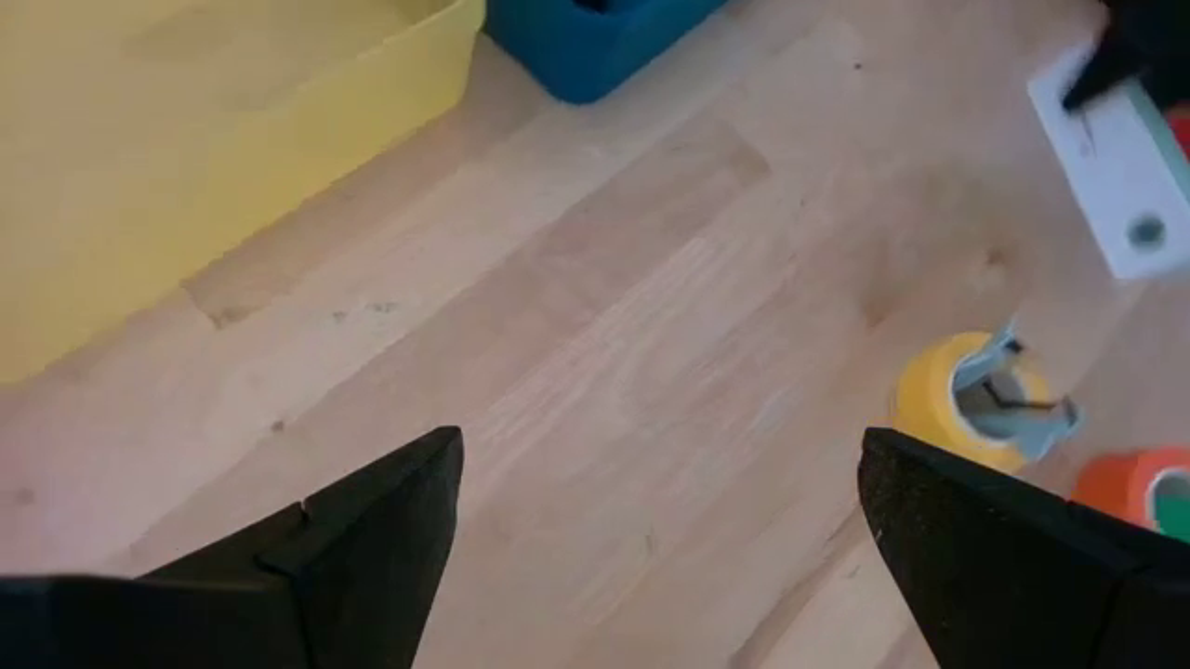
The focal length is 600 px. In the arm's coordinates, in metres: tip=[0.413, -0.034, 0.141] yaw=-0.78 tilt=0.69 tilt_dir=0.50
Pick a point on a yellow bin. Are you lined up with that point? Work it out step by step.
Yellow bin: at (192, 108)
Spot straight below the gripper: (544, 495)
Gap right in the image ≈ -0.161 m
Gap up in the image ≈ 0.164 m
Image right, in the arm's axes = (cos(yaw), sin(yaw)) = (cos(-0.78), sin(-0.78)) = (0.711, -0.703)
Image up, in the arm's axes = (-sin(yaw), cos(yaw)) = (0.703, 0.711)
Move = gap right · image right + gap up · image up = -0.161 · (0.711, -0.703) + 0.164 · (0.703, 0.711) = (0.001, 0.230) m
Target = tip + move = (0.413, -0.034) + (0.001, 0.230) = (0.414, 0.196) m
Distance to move = √(0.001² + 0.230²) = 0.230 m
Lined up (within 0.02 m)? 0.230 ≥ 0.02, so no
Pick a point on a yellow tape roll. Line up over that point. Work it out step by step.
Yellow tape roll: at (926, 417)
Spot straight below the gripper: (544, 495)
Gap right in the image ≈ 0.166 m
Gap up in the image ≈ 0.034 m
Image right, in the arm's axes = (cos(yaw), sin(yaw)) = (cos(-0.78), sin(-0.78)) = (0.711, -0.703)
Image up, in the arm's axes = (-sin(yaw), cos(yaw)) = (0.703, 0.711)
Move = gap right · image right + gap up · image up = 0.166 · (0.711, -0.703) + 0.034 · (0.703, 0.711) = (0.142, -0.093) m
Target = tip + move = (0.413, -0.034) + (0.142, -0.093) = (0.555, -0.127) m
Distance to move = √(0.142² + (-0.093)²) = 0.170 m
Lined up to begin with (within 0.02 m)? 0.170 ≥ 0.02, so no
